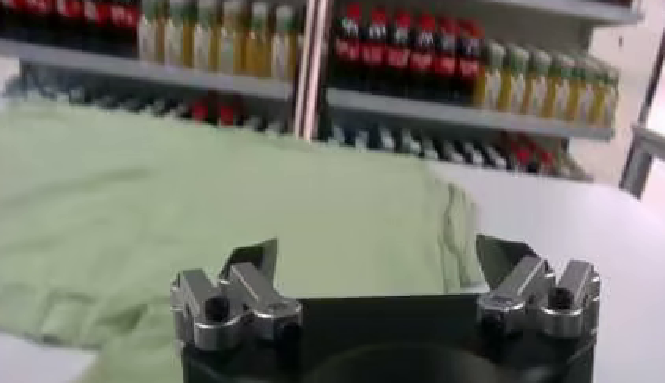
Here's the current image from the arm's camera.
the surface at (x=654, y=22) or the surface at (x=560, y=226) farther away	the surface at (x=654, y=22)
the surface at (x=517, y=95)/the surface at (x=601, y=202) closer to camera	the surface at (x=601, y=202)
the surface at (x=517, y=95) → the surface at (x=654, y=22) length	19.9 inches
